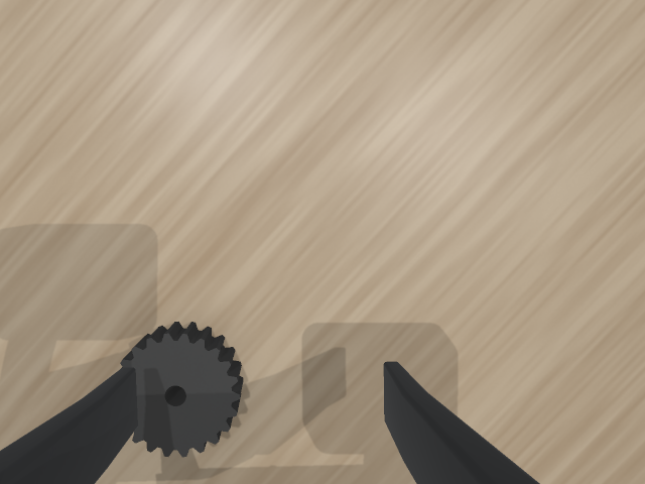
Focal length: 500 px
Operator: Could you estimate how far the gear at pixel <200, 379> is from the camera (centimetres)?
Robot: 16.5 centimetres from the camera.
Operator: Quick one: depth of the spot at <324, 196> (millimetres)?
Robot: It's roughly 179 millimetres from the lens.
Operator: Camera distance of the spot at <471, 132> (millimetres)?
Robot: It's about 182 millimetres away.
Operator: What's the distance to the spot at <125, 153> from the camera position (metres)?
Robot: Somewhere near 0.172 metres.
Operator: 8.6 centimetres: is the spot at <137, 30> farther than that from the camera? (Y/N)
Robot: Y
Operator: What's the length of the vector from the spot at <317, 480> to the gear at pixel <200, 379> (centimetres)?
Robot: 6.2 centimetres or so.
